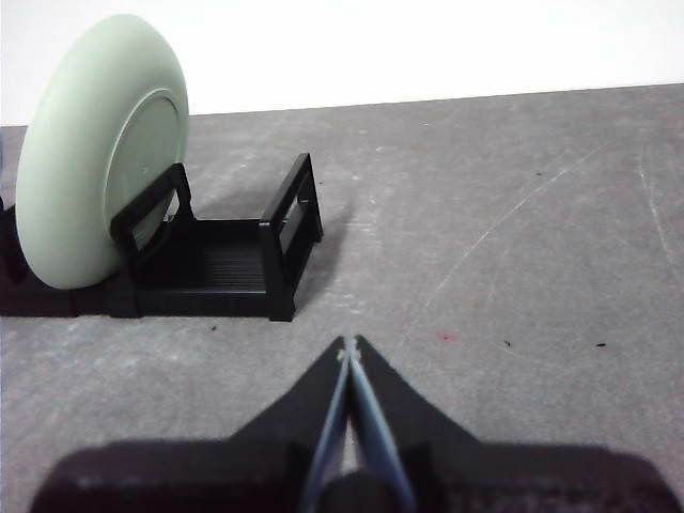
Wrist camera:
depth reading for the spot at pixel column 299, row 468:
2.5 in
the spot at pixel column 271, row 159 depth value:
23.8 in
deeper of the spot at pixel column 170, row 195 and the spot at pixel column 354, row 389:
The spot at pixel column 170, row 195
